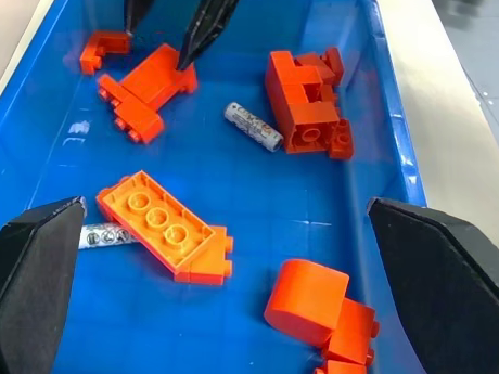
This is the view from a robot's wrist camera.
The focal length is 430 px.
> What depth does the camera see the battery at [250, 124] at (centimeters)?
27.9 cm.
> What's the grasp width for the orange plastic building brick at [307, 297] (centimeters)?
3.0 cm.
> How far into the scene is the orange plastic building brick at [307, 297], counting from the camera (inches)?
7.5 in.
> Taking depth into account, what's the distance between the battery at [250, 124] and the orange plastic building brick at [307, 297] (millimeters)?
127 mm.
